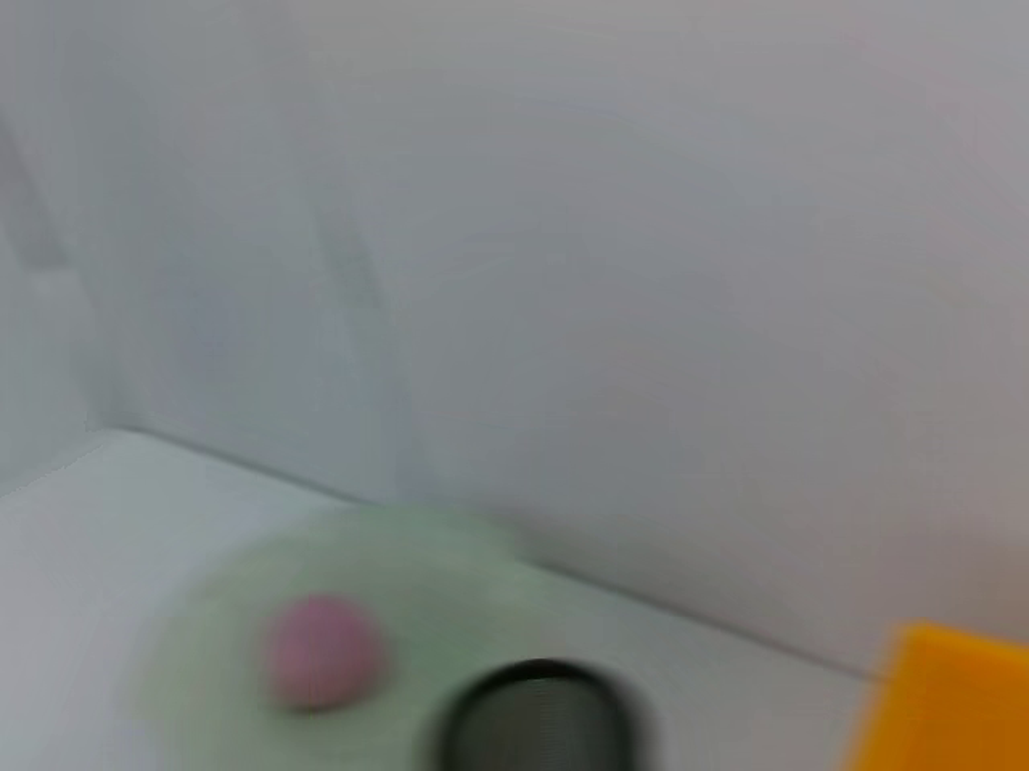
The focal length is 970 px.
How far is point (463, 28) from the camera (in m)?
0.459
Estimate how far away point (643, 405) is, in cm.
50.4
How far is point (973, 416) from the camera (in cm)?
39.4
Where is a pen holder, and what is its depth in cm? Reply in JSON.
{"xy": [539, 725], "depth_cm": 39.5}
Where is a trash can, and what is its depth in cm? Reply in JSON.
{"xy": [949, 707], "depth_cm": 36.0}
